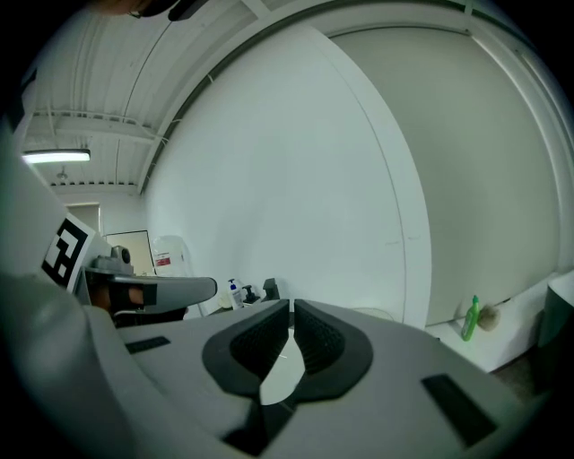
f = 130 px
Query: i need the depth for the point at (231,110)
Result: 684 mm
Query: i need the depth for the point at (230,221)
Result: 722 mm
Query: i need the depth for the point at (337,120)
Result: 418 mm
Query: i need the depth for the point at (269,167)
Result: 574 mm
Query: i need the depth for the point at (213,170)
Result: 777 mm
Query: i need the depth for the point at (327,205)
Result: 471 mm
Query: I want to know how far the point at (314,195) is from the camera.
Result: 491 mm
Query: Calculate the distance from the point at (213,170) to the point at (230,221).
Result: 383 mm
